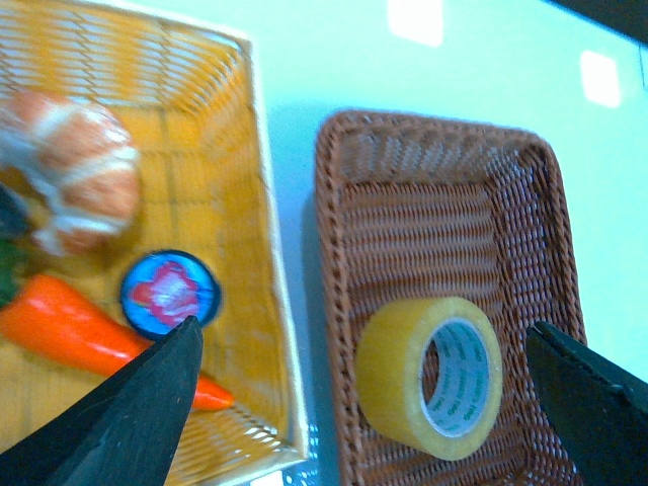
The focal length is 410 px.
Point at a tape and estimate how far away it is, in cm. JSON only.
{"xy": [430, 375], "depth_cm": 34.5}
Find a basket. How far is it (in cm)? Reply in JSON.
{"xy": [435, 132], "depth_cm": 32.4}
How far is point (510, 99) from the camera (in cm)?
46.6
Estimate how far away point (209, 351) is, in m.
0.286
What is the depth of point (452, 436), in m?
0.268
